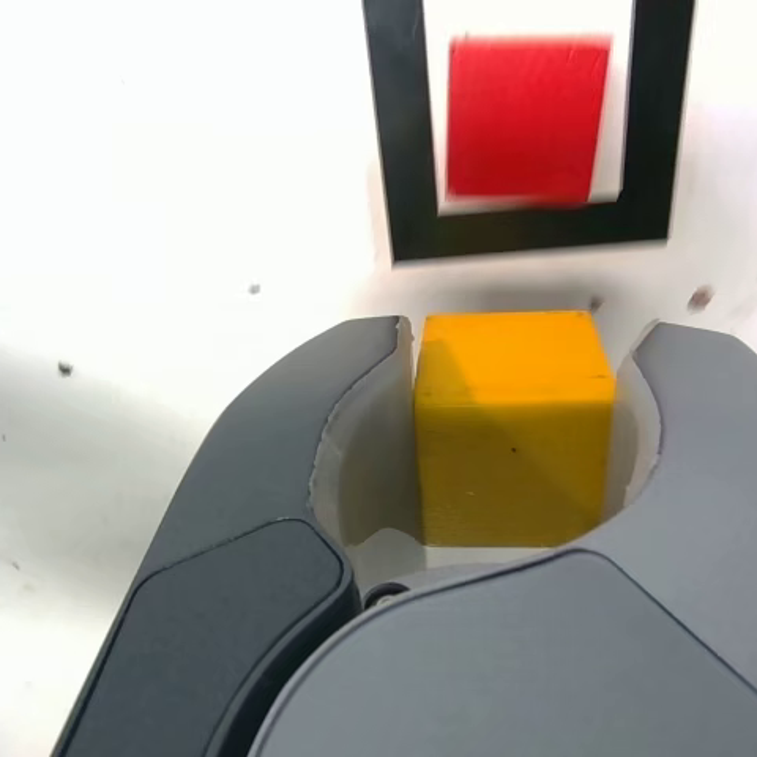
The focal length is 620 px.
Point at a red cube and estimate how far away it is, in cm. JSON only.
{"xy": [525, 95], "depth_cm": 15.6}
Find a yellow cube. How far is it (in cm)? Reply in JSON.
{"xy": [549, 401], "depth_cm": 11.3}
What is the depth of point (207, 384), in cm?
25.0
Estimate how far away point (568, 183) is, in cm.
16.7
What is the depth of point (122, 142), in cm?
20.3
